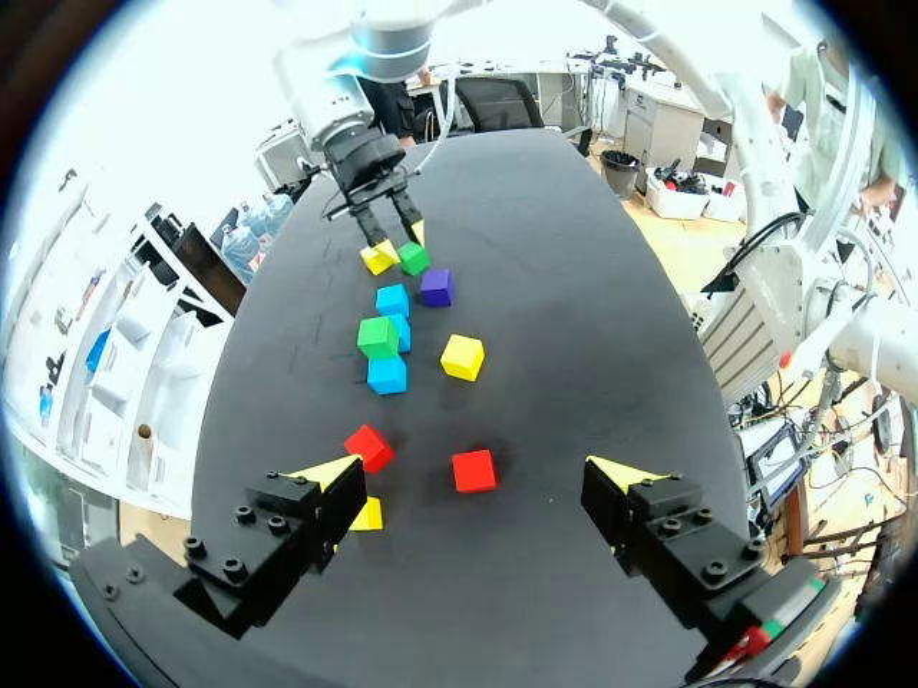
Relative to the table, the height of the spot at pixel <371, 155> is 6.6 inches.
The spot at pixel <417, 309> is 0.0 inches above the table.
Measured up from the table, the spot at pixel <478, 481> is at 1.2 inches.
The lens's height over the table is 10.5 inches.
